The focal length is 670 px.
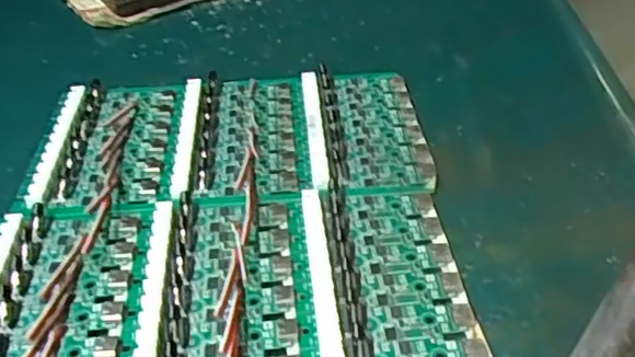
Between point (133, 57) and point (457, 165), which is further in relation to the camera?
point (133, 57)

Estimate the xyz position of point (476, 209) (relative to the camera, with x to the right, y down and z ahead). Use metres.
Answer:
(0.070, 0.014, 0.293)

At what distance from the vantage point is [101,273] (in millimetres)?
264

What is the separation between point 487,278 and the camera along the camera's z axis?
0.858ft

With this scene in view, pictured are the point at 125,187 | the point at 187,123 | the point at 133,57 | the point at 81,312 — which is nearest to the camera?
the point at 81,312

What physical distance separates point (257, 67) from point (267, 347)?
203mm

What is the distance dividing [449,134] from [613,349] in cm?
18.6

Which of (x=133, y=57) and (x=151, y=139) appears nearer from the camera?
(x=151, y=139)

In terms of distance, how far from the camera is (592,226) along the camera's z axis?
28.1 centimetres

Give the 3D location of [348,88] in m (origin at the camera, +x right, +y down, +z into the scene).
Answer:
(0.017, -0.050, 0.367)

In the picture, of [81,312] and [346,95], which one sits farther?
[346,95]

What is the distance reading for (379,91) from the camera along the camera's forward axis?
1.193 ft

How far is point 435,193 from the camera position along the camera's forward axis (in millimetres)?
298

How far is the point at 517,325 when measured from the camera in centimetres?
24.2

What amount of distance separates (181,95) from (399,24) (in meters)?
0.15

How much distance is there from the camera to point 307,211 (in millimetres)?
283

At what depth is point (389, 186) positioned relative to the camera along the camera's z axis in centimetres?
30.2

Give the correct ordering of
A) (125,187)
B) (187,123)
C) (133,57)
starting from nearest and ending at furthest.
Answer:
(125,187) < (187,123) < (133,57)

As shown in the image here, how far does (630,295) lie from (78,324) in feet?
0.61

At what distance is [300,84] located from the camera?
369 millimetres

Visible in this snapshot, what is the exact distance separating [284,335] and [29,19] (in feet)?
1.06

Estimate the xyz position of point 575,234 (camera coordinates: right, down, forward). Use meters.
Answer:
(0.108, 0.024, 0.278)

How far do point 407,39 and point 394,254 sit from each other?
190mm
